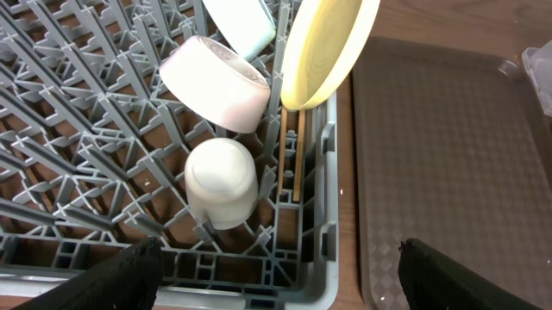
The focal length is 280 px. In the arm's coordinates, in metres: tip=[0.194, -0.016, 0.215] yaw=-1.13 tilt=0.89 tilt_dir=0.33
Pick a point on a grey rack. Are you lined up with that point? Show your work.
Grey rack: pixel (97, 125)
Spot straight below the gripper: (248, 271)
Error right in the image ≈ -0.186 m
Error up in the image ≈ 0.157 m
Image right, in the arm's axes = (cos(yaw), sin(yaw)) = (cos(-1.13), sin(-1.13)) = (0.427, -0.904)
Image up, in the arm's axes = (-sin(yaw), cos(yaw)) = (0.904, 0.427)
Move = error right * image right + error up * image up = -0.186 * (0.427, -0.904) + 0.157 * (0.904, 0.427) = (0.063, 0.235) m
Goal = tip + move = (0.194, -0.016) + (0.063, 0.235) = (0.257, 0.219) m
Length of the move = sqrt(0.063^2 + 0.235^2) = 0.243 m
Lined up (within 0.02 m)? 0.243 >= 0.02, so no
